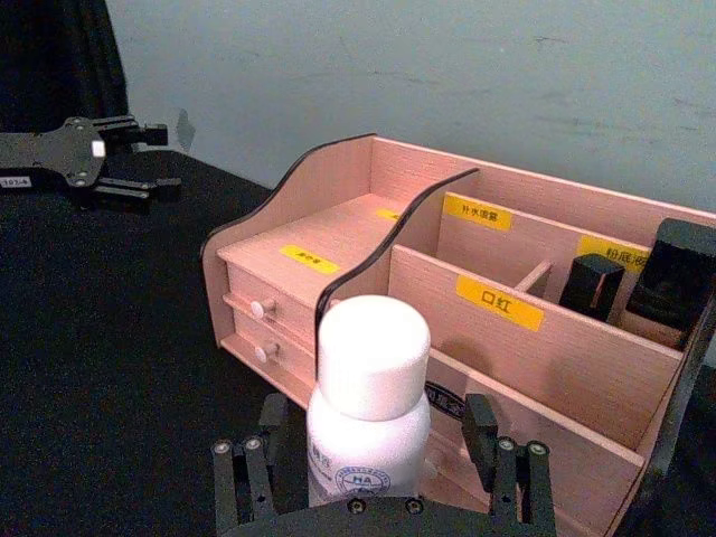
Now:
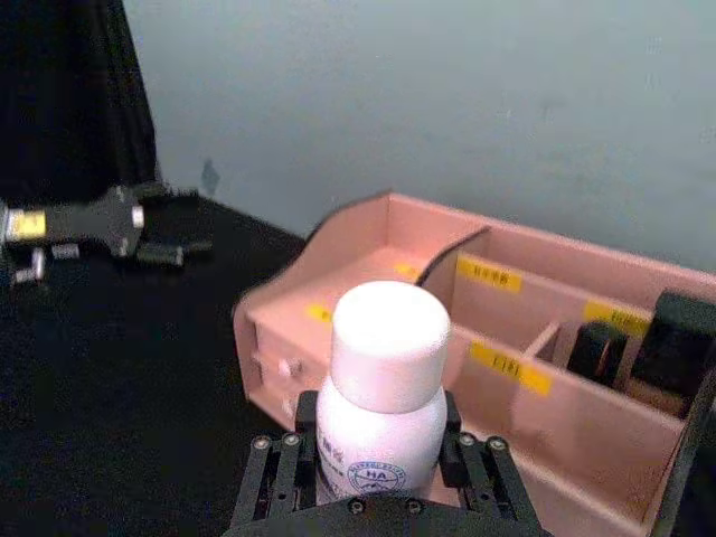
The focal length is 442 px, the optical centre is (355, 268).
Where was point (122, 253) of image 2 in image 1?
[79, 183]
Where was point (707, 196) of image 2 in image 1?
[707, 133]
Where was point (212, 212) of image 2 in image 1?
[187, 167]
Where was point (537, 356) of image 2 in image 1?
[528, 291]
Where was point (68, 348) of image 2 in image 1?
[26, 297]
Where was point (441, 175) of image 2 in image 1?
[428, 119]
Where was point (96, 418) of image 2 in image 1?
[55, 366]
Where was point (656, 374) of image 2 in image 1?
[654, 304]
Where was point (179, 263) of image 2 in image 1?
[144, 197]
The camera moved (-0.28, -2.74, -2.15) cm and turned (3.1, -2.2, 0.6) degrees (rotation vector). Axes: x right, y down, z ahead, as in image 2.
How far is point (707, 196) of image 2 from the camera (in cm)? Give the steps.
In image 1: (707, 133)
Lens distortion: small
With the camera's turn undone = (707, 133) rotated by (-3.1, 2.2, -0.6) degrees = (728, 151)
Parallax in y = 151 - 196 = -45 px
Pixels from centre = 151 - 268 = -117 px
Depth = (focal length * move down - pixels from centre * move ahead) / parallax = (442 * (-2.74) - (-117) * (-2.15)) / (-45) = (-1211.08 - 251.55) / (-45) = -1462.63 / (-45) = 32.5 cm
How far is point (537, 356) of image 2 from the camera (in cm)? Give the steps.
In image 1: (528, 291)
Lens distortion: small
With the camera's turn undone = (528, 291) rotated by (-3.1, 2.2, -0.6) degrees = (549, 314)
Parallax in y = 314 - 356 = -42 px
Pixels from centre = 314 - 268 = 46 px
Depth = (focal length * move down - pixels from centre * move ahead) / parallax = (442 * (-2.74) - 46 * (-2.15)) / (-42) = (-1211.08 - (-98.9)) / (-42) = -1112.18 / (-42) = 26.5 cm
